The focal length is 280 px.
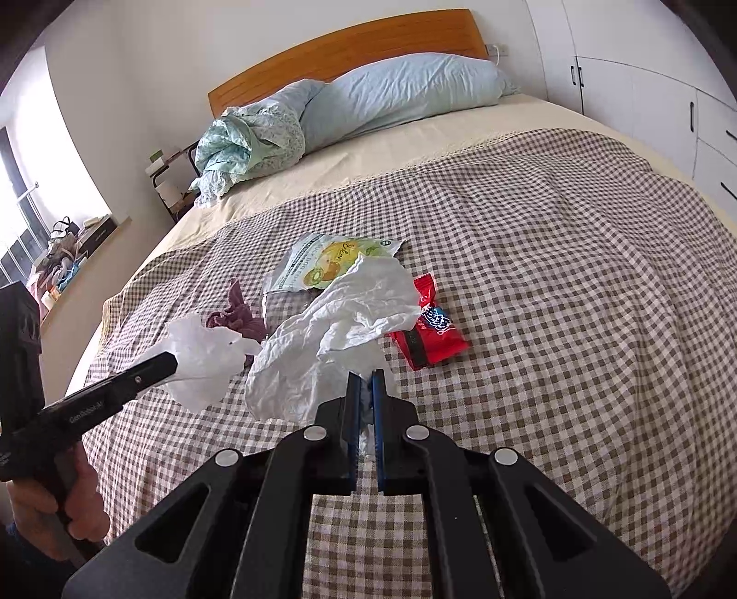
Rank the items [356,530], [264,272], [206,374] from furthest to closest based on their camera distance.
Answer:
[264,272], [206,374], [356,530]

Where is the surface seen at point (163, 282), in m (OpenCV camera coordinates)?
(-0.487, -0.055, 0.553)

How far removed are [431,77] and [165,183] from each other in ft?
5.384

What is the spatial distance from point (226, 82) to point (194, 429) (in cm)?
198.0

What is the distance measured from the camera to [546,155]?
44.3cm

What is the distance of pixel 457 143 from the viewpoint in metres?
0.603

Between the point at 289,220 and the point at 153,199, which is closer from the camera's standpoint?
the point at 289,220

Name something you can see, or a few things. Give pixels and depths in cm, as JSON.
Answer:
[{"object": "crumpled white paper", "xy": [342, 322], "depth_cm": 12.1}, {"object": "bag", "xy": [201, 355], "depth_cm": 18.2}]

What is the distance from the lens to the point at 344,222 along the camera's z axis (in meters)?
0.478

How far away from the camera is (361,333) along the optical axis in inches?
4.57

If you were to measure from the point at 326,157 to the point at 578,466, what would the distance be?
3.211ft

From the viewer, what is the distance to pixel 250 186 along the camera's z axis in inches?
36.93

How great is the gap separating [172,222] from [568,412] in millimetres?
2186

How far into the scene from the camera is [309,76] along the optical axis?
1.226 metres

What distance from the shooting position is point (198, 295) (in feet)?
1.440

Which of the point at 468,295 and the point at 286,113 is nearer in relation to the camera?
the point at 468,295

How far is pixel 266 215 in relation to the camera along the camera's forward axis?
608mm

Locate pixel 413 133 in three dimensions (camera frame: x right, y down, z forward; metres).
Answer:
(0.148, -0.547, 0.775)
